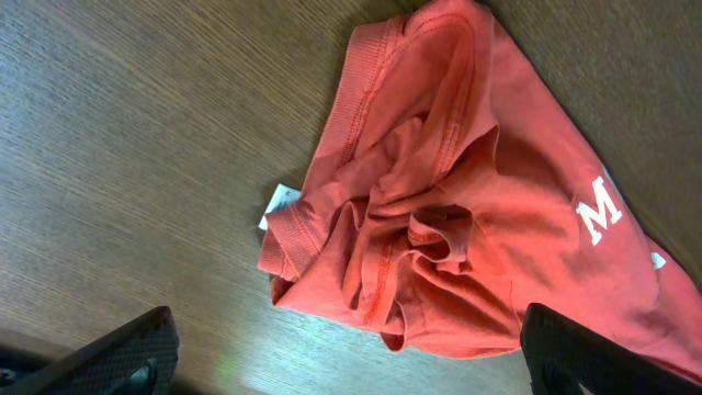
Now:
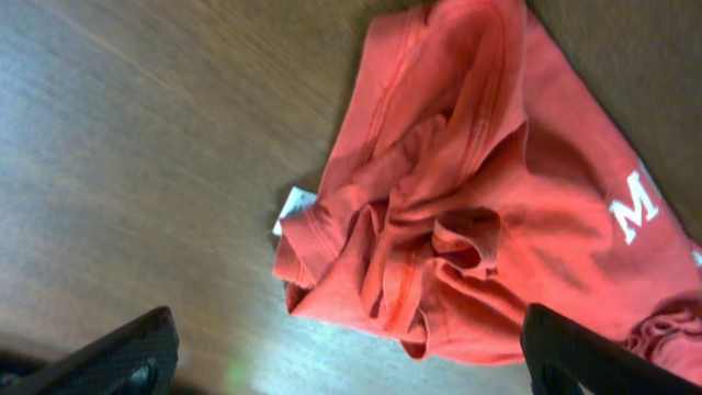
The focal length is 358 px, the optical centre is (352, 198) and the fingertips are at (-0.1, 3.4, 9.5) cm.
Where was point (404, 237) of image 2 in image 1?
[381, 230]
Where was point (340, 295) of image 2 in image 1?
[322, 288]
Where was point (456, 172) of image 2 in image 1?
[431, 172]
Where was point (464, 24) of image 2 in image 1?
[438, 35]
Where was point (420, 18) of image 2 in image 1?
[398, 28]
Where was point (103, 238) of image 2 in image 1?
[99, 235]
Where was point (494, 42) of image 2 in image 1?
[466, 52]
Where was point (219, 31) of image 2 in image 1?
[214, 41]
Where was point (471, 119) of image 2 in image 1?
[444, 122]
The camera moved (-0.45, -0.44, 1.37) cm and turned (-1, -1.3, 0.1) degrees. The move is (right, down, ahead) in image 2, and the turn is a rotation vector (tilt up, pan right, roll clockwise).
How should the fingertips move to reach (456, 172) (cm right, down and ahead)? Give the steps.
Match in image 1: (431, 172)
Lens distortion: small
Without the rotation = (431, 172) rotated by (1, 1.3, -0.1) degrees = (440, 165)
Parallax in x = 440 - 456 = -16 px
Pixels from centre = 440 - 352 = 88 px
Depth = (focal length * move right - pixels from centre * move ahead) / parallax = (358 * (-0.45) - 88 * 1.37) / (-16) = (-161.1 - 120.56) / (-16) = -281.66 / (-16) = 17.6 cm
Right of the camera = (x - centre x) * depth / focal length = (456 - 352) * 17.6 / 358 = 5.1 cm
Down from the camera = (y - centre y) * depth / focal length = (172 - 198) * 17.6 / 358 = -1.3 cm
From the fingertips = (right, down, depth) - fingertips = (5.1, -1.3, 17.6) - (-0.1, 3.4, 9.5) = (5.2, -4.7, 8.1) cm
If I closed now, would that point be between the fingertips? no
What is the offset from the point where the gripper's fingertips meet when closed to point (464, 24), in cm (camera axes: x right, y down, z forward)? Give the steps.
Match in image 1: (438, 35)
Lens distortion: small
Without the rotation = (438, 35) rotated by (1, 1.3, -0.1) degrees = (447, 26)
Parallax in x = 447 - 464 = -17 px
Pixels from centre = 447 - 352 = 95 px
Depth = (focal length * move right - pixels from centre * move ahead) / parallax = (358 * (-0.45) - 95 * 1.37) / (-17) = (-161.1 - 130.15) / (-17) = -291.25 / (-17) = 17.1 cm
Right of the camera = (x - centre x) * depth / focal length = (464 - 352) * 17.1 / 358 = 5.3 cm
Down from the camera = (y - centre y) * depth / focal length = (24 - 198) * 17.1 / 358 = -8.3 cm
From the fingertips = (right, down, depth) - fingertips = (5.3, -8.3, 17.1) - (-0.1, 3.4, 9.5) = (5.4, -11.7, 7.6) cm
If I closed now, would that point be between the fingertips? no
